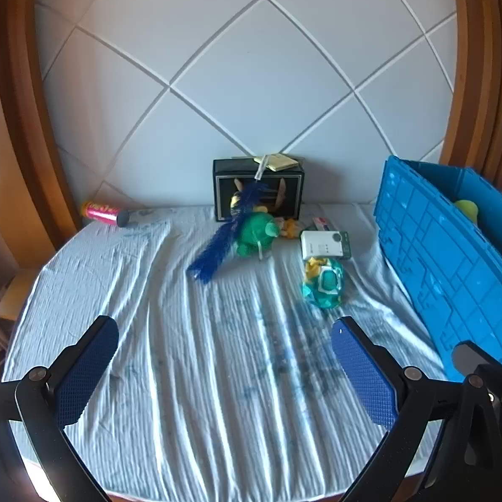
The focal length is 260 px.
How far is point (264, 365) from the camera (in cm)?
48.6
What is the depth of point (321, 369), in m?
0.467
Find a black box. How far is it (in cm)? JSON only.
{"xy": [258, 194], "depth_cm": 73.2}
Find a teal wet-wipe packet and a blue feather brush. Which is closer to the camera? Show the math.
Teal wet-wipe packet: pixel (323, 283), depth ≈ 62.1 cm
Blue feather brush: pixel (222, 245), depth ≈ 69.1 cm
Compare the depths: 62.1 < 69.1
Answer: teal wet-wipe packet
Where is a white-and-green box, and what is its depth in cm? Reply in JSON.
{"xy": [323, 245], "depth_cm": 69.4}
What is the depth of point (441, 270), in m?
0.400
